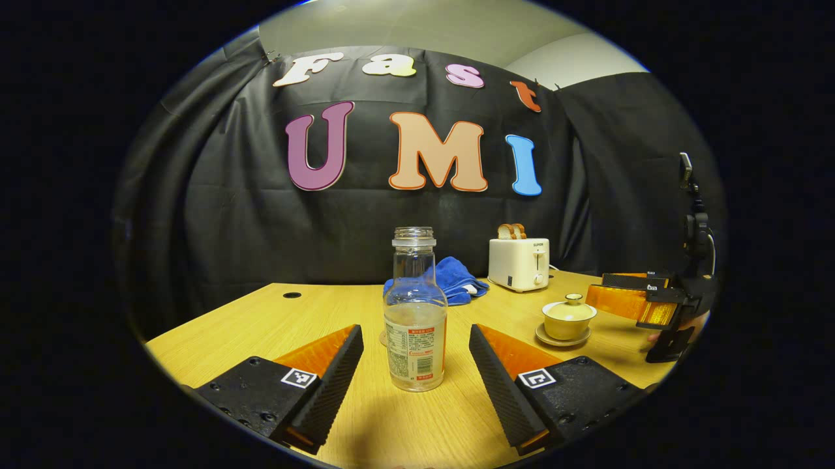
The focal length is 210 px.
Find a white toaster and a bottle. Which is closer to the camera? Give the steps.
White toaster: pixel (520, 261), depth ≈ 49.8 cm
Bottle: pixel (415, 305), depth ≈ 15.7 cm
Compare the depths: 15.7 < 49.8
Closer: bottle
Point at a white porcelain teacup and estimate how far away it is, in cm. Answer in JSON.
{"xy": [569, 314], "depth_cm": 20.7}
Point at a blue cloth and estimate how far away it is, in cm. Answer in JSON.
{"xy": [453, 275], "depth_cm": 52.1}
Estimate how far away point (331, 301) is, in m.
0.458
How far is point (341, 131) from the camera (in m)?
0.462
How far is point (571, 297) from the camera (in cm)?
23.5
